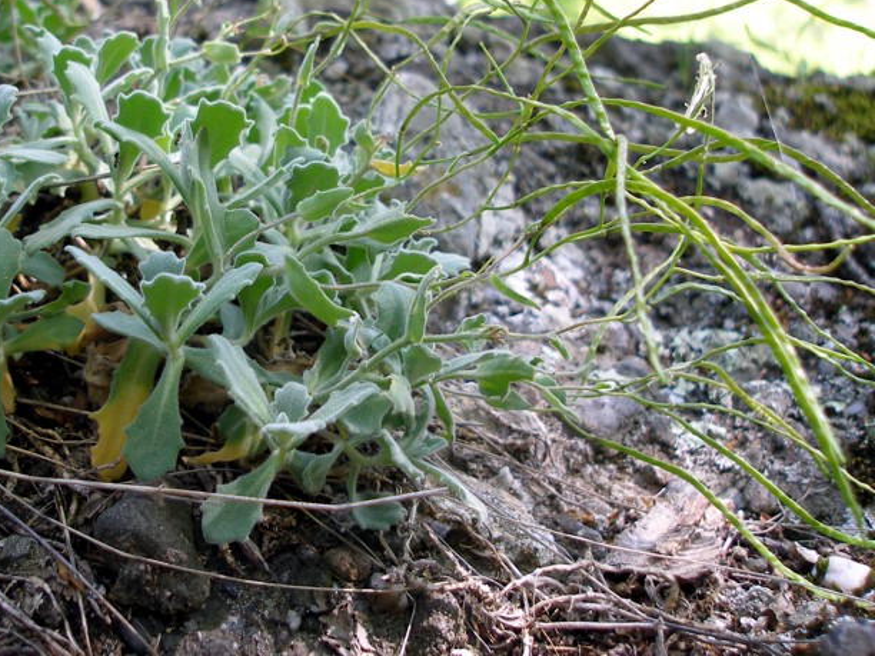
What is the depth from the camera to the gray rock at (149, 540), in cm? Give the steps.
Opposite edges: (151, 495), (151, 611)
Physical size across the line of sight ≈ 3.0 cm
Size in the image = 611 − 495 = 116 px
Focal length ≈ 1340 px
Depth = focal length × physical size ÷ size in the image = 1340 × 3.0 ÷ 116 = 34.7 cm
